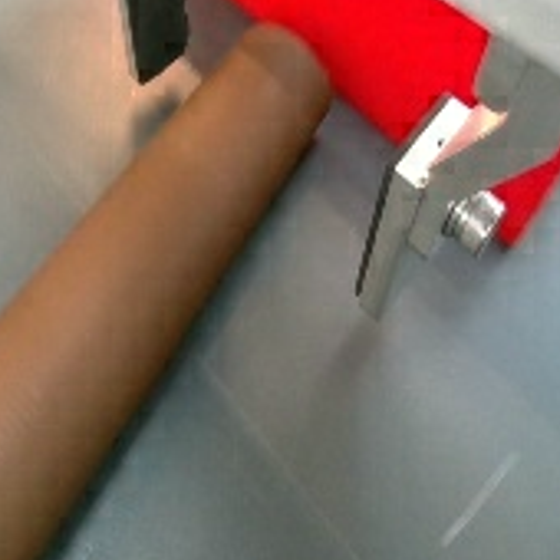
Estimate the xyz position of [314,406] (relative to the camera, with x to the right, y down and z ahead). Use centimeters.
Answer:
(0.9, 2.4, 13.3)

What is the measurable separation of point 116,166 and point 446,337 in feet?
0.343

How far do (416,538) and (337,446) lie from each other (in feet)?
0.076

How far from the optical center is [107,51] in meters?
0.177

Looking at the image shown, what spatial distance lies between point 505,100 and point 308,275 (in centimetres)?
6.8

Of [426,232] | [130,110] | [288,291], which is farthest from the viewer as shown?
[130,110]

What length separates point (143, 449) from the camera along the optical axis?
120mm

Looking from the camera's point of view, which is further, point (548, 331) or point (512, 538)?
point (548, 331)

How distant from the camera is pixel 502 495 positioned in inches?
5.17

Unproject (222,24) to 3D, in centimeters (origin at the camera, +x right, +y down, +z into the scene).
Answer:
(-2.2, -7.4, 19.3)

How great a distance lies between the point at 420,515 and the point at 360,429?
0.065ft

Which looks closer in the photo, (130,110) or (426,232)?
(426,232)

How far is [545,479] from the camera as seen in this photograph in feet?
0.444

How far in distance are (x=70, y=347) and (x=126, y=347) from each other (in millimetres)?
12

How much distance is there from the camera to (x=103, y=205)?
0.122 metres

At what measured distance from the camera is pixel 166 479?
0.118 m

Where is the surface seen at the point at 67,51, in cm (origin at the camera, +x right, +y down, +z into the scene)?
(-7.5, -6.1, 17.4)

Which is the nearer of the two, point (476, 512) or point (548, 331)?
point (476, 512)

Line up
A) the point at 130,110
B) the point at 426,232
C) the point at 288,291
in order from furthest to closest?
1. the point at 130,110
2. the point at 288,291
3. the point at 426,232

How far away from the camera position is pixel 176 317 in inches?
4.73

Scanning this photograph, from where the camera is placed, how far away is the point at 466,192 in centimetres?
10.4

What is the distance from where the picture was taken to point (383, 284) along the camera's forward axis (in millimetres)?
132
